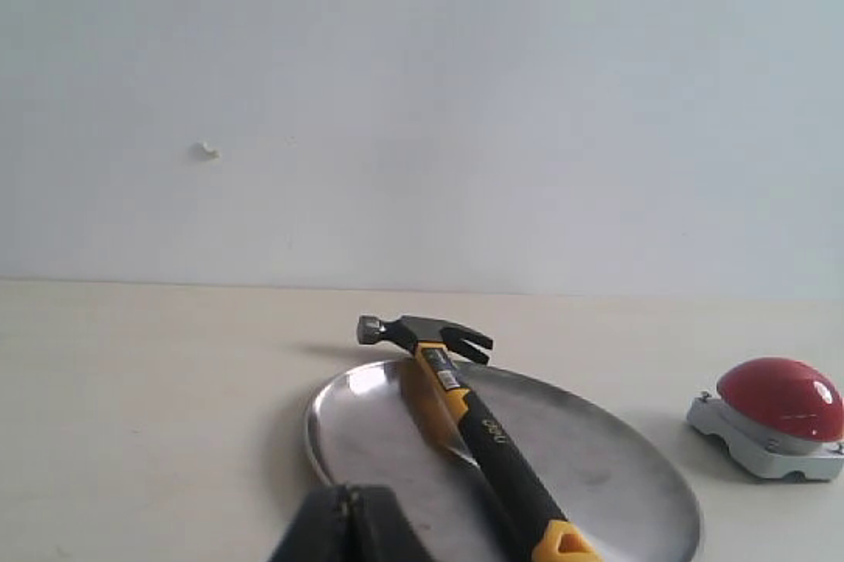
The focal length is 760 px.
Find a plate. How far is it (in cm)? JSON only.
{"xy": [606, 477], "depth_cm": 52.5}
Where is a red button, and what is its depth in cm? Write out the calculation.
Location: (784, 395)
Edges: (772, 427), (801, 362)
Size in pixels = sqrt((801 - 772)^2 + (427 - 362)^2) = 71 px
Real size: about 5.6 cm
Distance from the camera = focal length * real size / size in pixels = 760 * 5.6 / 71 = 59.9 cm
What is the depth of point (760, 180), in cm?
85.6
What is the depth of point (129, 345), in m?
0.58
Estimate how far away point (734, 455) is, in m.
0.59
